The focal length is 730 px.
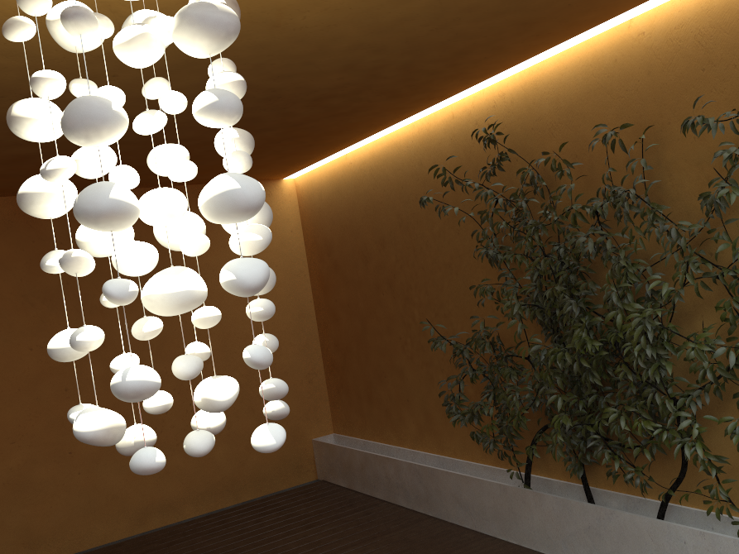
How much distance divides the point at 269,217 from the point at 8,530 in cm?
505

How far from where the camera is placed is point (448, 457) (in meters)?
5.71

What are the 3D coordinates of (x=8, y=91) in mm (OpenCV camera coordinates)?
(-1701, -876, 3480)

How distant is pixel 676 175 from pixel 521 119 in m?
1.16

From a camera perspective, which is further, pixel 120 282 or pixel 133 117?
pixel 133 117

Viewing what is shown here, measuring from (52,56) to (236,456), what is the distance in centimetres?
454

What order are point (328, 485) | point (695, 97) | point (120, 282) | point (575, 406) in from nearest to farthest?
point (120, 282), point (695, 97), point (575, 406), point (328, 485)

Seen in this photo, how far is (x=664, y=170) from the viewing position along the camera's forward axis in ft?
12.4

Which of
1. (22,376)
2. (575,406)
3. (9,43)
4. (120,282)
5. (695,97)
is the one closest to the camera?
(120,282)

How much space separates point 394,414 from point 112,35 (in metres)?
4.18

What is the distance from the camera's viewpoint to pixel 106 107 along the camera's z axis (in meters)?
1.57

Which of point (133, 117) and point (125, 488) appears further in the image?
point (125, 488)

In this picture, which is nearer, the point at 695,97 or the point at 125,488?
the point at 695,97

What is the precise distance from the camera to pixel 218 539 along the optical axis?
5.81 meters

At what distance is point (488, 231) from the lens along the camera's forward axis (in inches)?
197

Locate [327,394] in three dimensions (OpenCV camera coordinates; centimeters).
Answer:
(-42, 119, 737)

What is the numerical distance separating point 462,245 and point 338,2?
2537mm

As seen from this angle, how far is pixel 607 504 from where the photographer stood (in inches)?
172

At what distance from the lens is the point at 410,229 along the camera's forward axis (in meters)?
5.77

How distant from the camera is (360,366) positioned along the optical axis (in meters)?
6.74

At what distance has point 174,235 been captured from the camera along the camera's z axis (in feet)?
6.96

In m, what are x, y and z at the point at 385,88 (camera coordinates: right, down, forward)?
(0.10, -1.15, 4.48)

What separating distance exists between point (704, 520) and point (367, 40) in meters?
3.00
